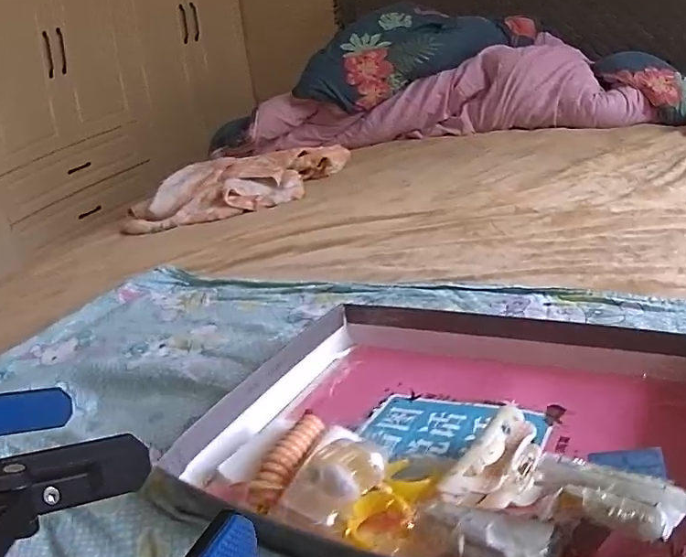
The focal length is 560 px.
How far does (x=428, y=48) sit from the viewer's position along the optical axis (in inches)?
59.51

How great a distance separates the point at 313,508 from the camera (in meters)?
0.283

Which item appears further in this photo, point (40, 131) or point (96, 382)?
point (40, 131)

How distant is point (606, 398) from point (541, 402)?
0.149 ft

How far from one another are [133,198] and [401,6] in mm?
1528

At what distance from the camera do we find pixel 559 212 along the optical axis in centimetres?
71.4

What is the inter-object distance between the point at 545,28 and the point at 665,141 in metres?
0.944

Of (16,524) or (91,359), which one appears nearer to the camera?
(16,524)

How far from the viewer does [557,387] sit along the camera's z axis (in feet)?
1.190

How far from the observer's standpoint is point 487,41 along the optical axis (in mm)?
1589

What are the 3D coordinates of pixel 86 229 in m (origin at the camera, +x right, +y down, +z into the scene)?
(-1.168, -0.252, 2.348)

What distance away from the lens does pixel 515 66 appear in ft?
4.701

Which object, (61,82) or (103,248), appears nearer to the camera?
(103,248)

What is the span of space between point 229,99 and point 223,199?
200.5 cm

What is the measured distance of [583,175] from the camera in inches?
35.49

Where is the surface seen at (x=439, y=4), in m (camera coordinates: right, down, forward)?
(0.327, -1.130, 2.085)

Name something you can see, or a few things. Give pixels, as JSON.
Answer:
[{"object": "cream wardrobe", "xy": [30, 37]}]

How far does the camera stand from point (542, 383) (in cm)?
37.2
